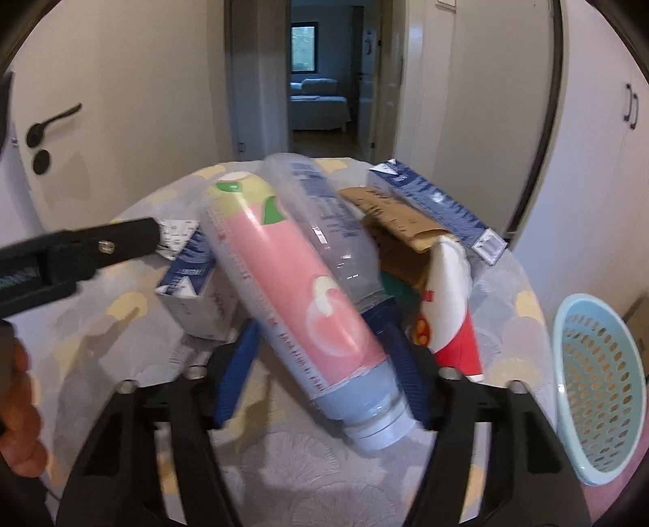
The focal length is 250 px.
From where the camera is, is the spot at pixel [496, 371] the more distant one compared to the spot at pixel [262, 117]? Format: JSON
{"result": false}
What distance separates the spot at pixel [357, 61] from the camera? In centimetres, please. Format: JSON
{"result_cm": 338.8}
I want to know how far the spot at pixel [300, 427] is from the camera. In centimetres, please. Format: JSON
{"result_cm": 12.0}
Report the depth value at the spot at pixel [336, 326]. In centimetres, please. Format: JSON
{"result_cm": 10.0}
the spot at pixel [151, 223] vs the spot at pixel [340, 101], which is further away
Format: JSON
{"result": "spot at pixel [340, 101]"}
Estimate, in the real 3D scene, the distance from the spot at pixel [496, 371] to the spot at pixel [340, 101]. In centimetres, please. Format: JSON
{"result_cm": 375.6}
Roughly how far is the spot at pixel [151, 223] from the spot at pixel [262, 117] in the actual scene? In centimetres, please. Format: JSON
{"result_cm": 226.9}
